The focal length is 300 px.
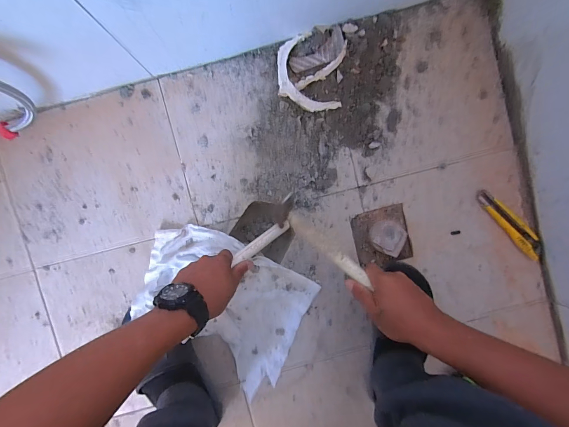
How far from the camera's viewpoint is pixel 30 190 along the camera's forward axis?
0.540 m

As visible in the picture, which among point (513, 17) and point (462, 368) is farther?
point (513, 17)

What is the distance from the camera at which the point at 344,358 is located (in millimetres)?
579

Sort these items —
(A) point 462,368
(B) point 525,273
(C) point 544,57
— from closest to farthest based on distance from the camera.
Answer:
1. (A) point 462,368
2. (C) point 544,57
3. (B) point 525,273

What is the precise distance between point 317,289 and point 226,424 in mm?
311

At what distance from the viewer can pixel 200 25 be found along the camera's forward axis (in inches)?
17.20

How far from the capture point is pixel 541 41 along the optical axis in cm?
48.5

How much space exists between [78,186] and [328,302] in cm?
49.7

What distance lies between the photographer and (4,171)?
0.542m

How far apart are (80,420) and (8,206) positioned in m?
0.454

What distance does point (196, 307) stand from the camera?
391 millimetres

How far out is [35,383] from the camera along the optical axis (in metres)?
0.273

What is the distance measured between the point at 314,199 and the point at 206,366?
37.1cm

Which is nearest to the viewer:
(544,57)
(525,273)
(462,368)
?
(462,368)

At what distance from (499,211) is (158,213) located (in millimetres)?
622

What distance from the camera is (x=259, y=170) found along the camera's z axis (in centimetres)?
54.9

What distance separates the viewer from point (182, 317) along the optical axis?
1.233 feet

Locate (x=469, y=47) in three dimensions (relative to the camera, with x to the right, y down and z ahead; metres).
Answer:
(0.340, -0.307, 0.562)

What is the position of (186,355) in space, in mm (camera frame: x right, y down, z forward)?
(-165, 240, 513)

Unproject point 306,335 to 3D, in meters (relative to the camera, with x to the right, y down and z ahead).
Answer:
(0.042, 0.227, 0.566)

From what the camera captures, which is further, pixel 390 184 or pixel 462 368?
pixel 390 184

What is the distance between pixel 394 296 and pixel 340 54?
40.7 centimetres
